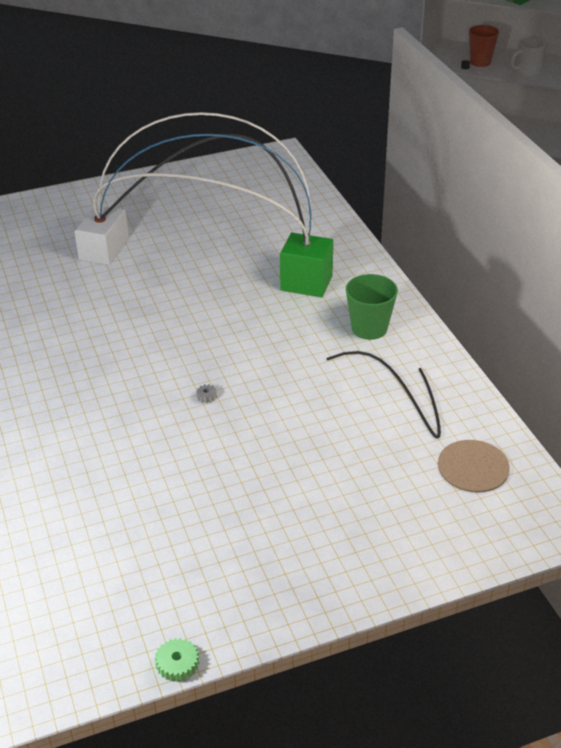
Straight-line distance, the gear at <206, 394> to the cup at <370, 315>: 0.30 meters.
A gripper closing on the cup needs an opening of about 0.07 meters.
From the image, the width of the coaster is estimated at 0.10 meters.
